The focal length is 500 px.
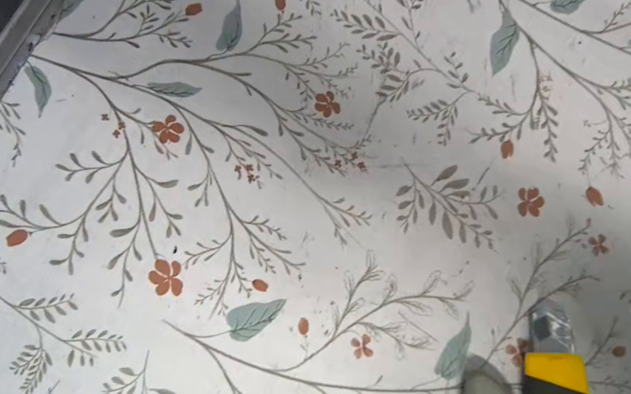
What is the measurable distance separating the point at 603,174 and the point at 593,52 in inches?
2.82

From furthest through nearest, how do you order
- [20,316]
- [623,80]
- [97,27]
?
1. [623,80]
2. [97,27]
3. [20,316]

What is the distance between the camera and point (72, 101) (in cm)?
27.2

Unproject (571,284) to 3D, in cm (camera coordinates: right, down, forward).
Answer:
(14.4, 4.7, 28.7)

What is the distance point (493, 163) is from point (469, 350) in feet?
0.328

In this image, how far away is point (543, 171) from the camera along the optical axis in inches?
11.70

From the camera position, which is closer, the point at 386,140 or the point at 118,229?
the point at 118,229

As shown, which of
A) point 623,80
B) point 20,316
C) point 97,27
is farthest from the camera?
point 623,80

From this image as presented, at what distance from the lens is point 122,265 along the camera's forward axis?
0.260 metres

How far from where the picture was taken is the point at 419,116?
0.966 feet

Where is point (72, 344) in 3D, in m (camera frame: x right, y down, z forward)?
(-0.125, 0.071, 0.250)

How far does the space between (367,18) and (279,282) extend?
154 mm

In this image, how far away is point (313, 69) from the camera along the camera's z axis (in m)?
0.292

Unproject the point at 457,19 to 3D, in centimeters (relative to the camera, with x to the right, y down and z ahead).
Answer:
(8.5, -10.0, 30.8)

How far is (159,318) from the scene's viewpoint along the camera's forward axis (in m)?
0.257

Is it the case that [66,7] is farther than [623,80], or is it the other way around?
[623,80]

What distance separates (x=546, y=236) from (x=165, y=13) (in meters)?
0.249

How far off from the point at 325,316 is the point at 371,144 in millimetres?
94

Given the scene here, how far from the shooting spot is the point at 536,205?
293mm

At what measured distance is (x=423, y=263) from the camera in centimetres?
27.9

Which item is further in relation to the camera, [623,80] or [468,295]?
[623,80]

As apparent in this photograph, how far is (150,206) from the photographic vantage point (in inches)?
10.51

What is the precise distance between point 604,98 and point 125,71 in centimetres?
28.2
